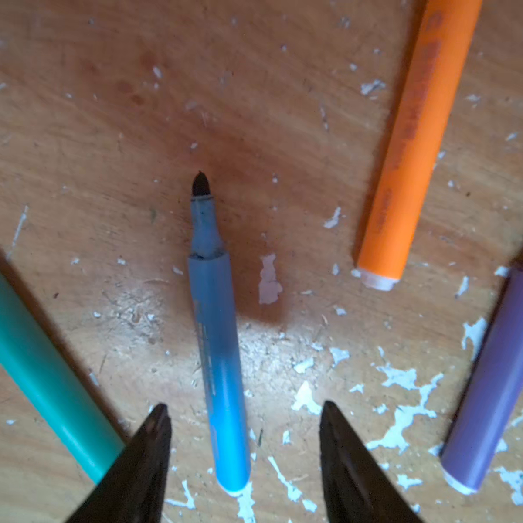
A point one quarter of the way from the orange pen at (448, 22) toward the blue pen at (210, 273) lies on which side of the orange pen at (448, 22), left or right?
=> Left.
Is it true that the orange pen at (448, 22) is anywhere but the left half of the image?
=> Yes.
